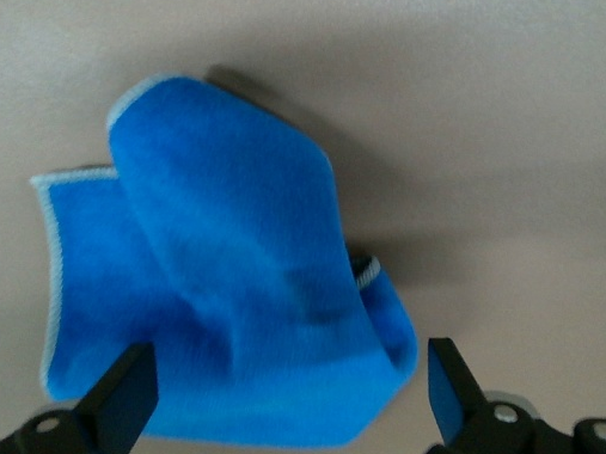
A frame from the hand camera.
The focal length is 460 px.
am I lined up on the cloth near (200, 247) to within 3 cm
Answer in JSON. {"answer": false}
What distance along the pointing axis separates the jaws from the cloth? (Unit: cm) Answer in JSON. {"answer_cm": 3.6}
